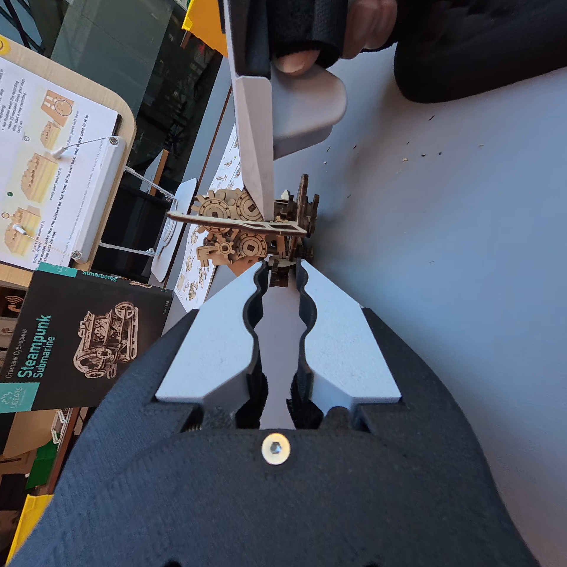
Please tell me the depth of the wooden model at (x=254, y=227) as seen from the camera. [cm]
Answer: 12.9
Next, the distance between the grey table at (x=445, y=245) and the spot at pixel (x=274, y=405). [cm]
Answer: 14.4
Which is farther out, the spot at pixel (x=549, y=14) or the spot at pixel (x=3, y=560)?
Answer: spot at pixel (x=3, y=560)
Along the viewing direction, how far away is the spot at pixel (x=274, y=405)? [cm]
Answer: 16.8
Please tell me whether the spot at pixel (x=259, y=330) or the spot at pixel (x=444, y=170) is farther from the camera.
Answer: spot at pixel (x=259, y=330)
